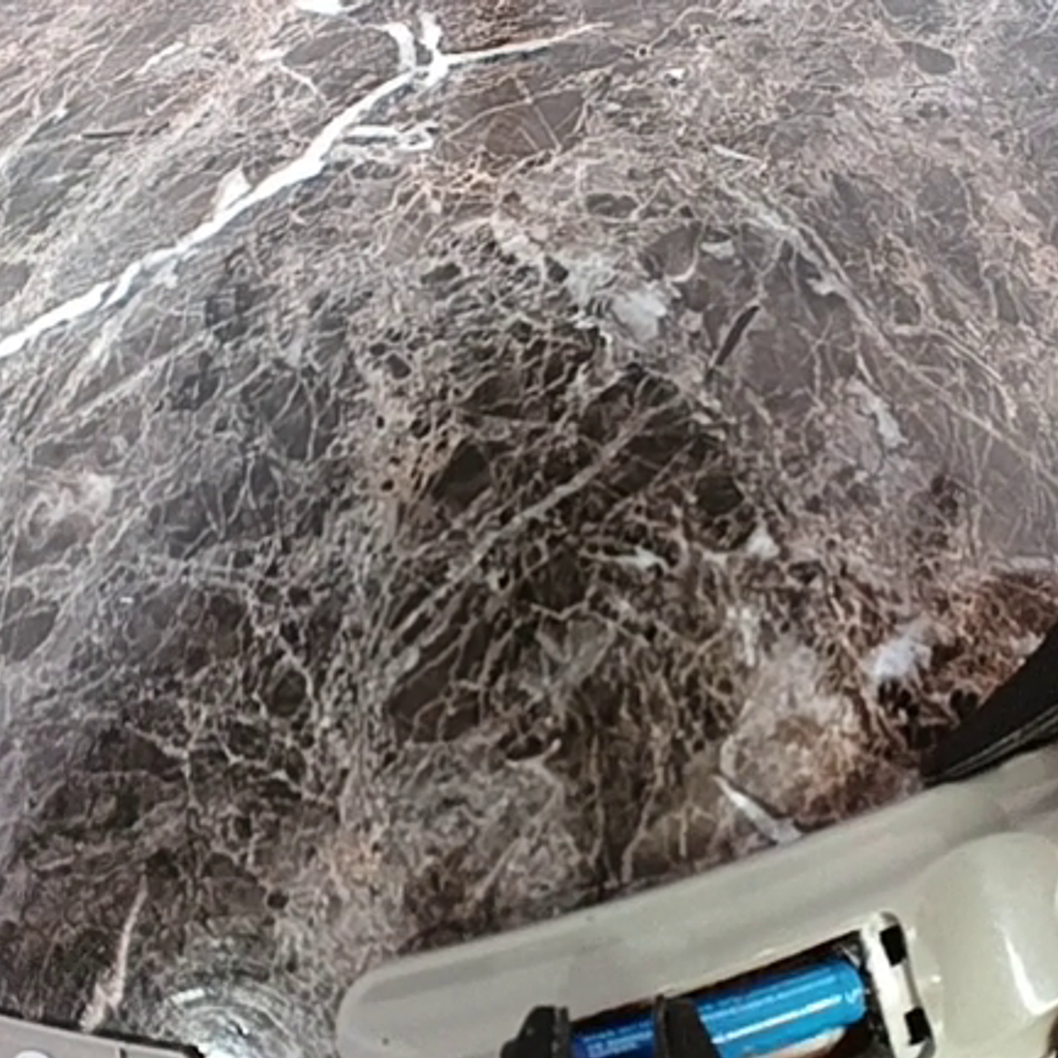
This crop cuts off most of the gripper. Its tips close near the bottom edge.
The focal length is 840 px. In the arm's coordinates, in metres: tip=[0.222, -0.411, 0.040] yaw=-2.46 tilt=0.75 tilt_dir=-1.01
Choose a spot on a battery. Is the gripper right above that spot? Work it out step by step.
Battery: pixel (757, 1017)
Where the gripper would land: (612, 1033)
Gap right in the image ≈ 0.019 m
Gap up in the image ≈ 0.001 m
Image right, in the arm's axes = (cos(yaw), sin(yaw)) = (cos(-2.46), sin(-2.46)) = (-0.777, -0.630)
Image up, in the arm's axes = (-sin(yaw), cos(yaw)) = (0.630, -0.777)
Move = gap right * image right + gap up * image up = 0.019 * (-0.777, -0.630) + 0.001 * (0.630, -0.777) = (-0.014, -0.013) m
Target = tip + move = (0.222, -0.411) + (-0.014, -0.013) = (0.208, -0.424) m
Length of the move = sqrt((-0.014)^2 + (-0.013)^2) = 0.019 m
Lined up (within 0.02 m)? 0.019 < 0.02, so yes
